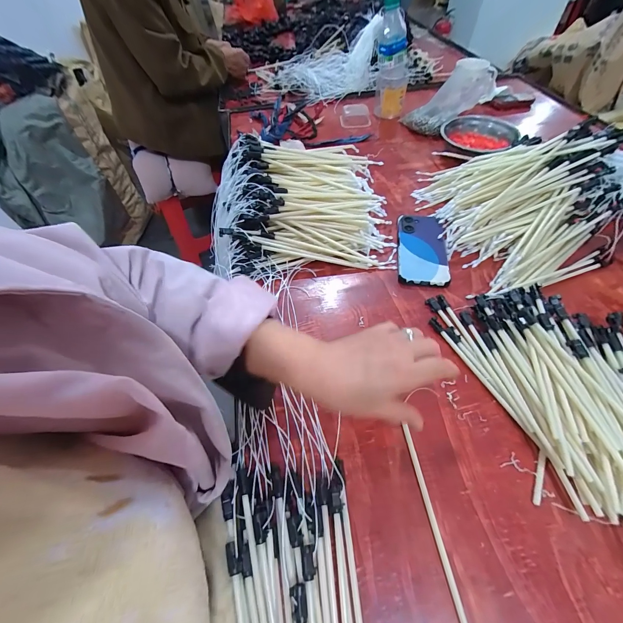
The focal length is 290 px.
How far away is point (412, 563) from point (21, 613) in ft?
0.919

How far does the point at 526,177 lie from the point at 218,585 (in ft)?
2.157

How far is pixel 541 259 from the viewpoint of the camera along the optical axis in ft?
1.430

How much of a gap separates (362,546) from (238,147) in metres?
0.602

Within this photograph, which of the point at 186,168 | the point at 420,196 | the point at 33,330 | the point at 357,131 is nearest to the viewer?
the point at 33,330

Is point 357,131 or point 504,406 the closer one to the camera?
point 504,406

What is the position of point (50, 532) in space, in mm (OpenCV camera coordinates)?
(-122, 103, 134)

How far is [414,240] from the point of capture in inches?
19.80

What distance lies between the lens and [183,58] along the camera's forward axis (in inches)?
32.51

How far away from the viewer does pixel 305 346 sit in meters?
0.260

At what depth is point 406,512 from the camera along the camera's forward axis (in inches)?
11.31

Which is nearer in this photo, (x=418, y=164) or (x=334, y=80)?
(x=418, y=164)

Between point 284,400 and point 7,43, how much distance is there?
5.506ft

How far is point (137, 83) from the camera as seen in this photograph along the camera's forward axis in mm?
836

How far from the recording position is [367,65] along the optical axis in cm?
89.2

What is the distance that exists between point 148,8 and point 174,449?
101.2cm

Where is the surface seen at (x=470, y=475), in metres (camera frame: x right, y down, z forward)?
(0.168, 0.173, 0.303)

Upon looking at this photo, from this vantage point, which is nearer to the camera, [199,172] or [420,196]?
[420,196]

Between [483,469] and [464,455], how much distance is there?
0.022 meters

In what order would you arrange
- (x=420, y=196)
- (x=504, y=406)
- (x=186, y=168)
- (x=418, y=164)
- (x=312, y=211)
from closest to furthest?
(x=504, y=406), (x=312, y=211), (x=420, y=196), (x=418, y=164), (x=186, y=168)

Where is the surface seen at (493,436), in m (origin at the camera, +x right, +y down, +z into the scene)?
(0.205, 0.141, 0.322)

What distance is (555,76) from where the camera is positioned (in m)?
1.215

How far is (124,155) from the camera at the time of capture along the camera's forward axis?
1759 millimetres
